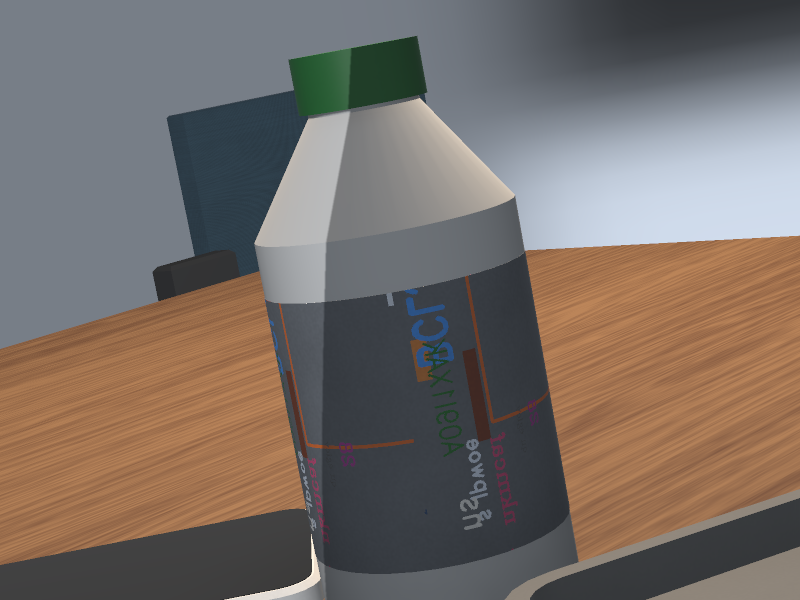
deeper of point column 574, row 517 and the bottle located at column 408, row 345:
point column 574, row 517
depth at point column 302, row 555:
43.0 centimetres
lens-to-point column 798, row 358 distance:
58.0 centimetres
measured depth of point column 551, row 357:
65.7 centimetres
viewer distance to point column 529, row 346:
38.7 centimetres
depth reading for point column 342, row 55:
37.6 centimetres
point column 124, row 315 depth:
100.3 centimetres
